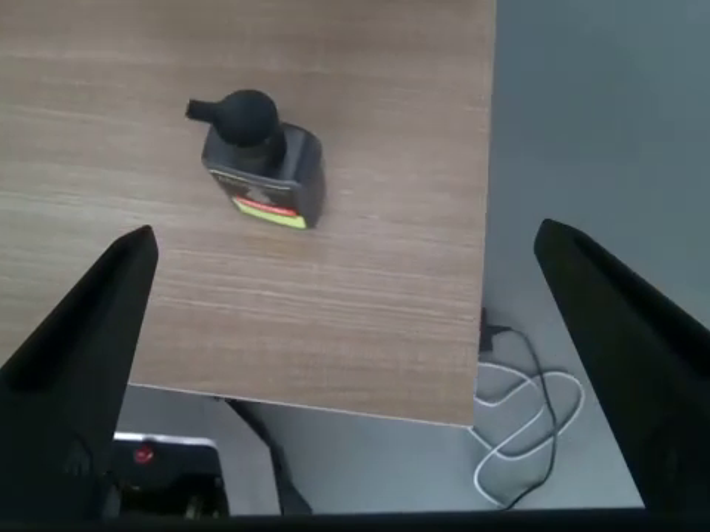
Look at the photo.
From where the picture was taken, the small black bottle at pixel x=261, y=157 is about 25.3 cm away.
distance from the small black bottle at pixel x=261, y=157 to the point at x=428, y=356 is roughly 17.7 cm
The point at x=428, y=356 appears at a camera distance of 33.6 cm.
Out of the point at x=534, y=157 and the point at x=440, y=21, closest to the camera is the point at x=440, y=21.
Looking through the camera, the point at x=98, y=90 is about 36.8 cm away.
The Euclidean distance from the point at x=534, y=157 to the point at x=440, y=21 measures 79.5 cm.
